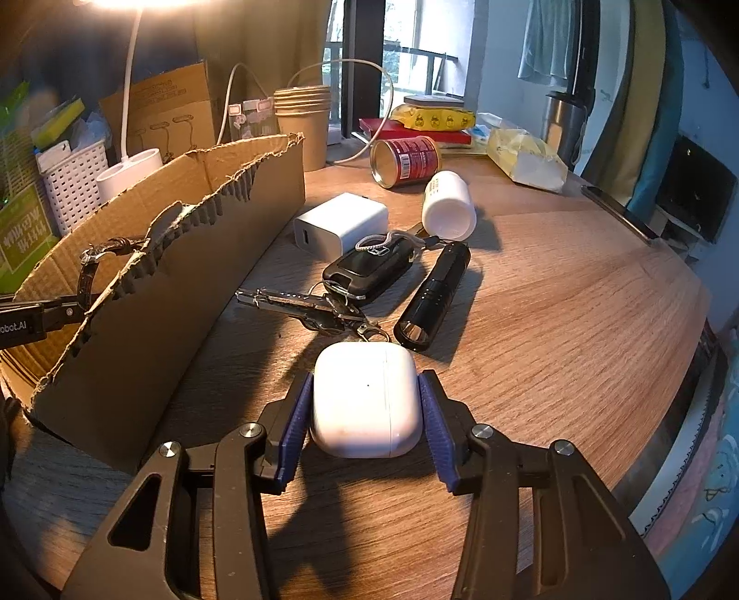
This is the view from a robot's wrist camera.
For the log: distance between the box at (x=184, y=277) and the white charger at (x=341, y=225)? I need it in m. -> 0.107
Give the depth of the black car key fob at (x=369, y=268) relative to the camera. I need it in m. -> 0.166
dist the white bottle at (x=448, y=206) to the red can at (x=407, y=158)? I need it in m. -> 0.101
Need the camera-distance difference: the white bottle at (x=448, y=206) minus the black flashlight at (x=433, y=291). I need it in m. -> 0.043
Can you tell me which is farther away, the white charger at (x=341, y=225) or the red can at (x=407, y=158)? -> red can
Which of the table at (x=577, y=323) or the box at (x=184, y=277) is the shorter distance from the camera? -> box
Roughly how much farther back than pixel (x=469, y=501) is pixel (x=241, y=270)? I need it in m. -> 0.075
From the camera, how far is pixel (x=430, y=189)? I need it in m. -> 0.217
